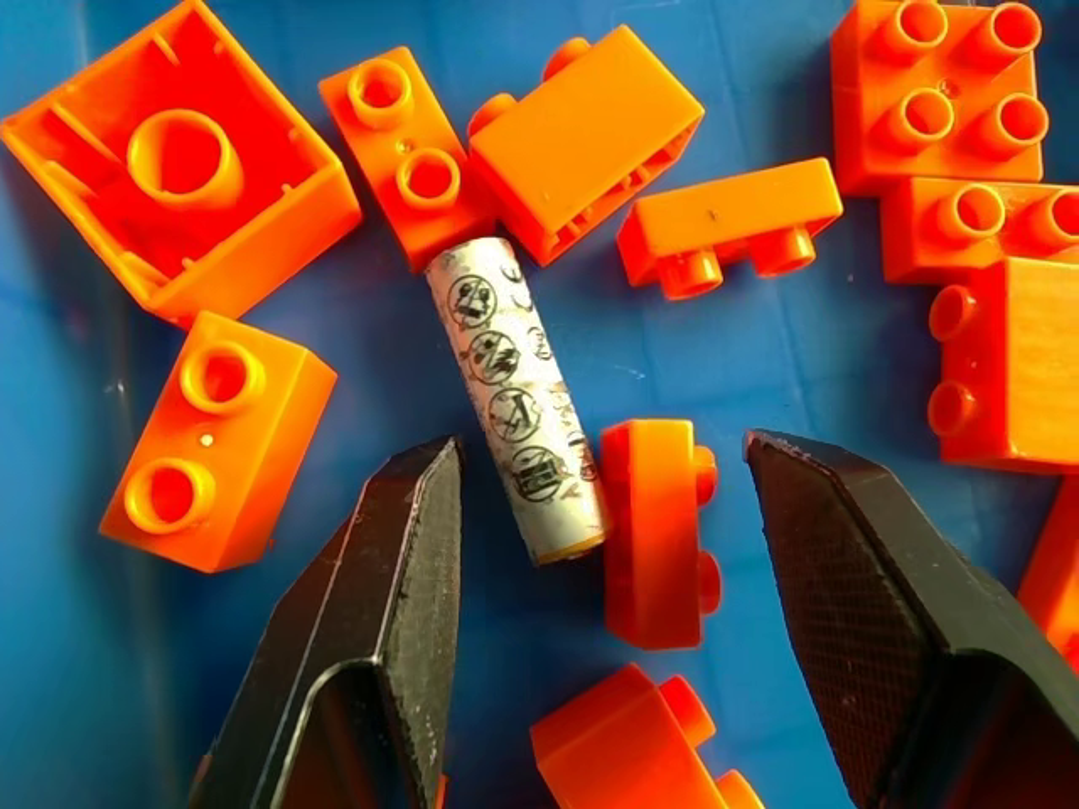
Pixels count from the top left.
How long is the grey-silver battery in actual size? 0.047m
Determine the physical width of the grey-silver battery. 0.013m
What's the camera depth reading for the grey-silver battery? 0.094m
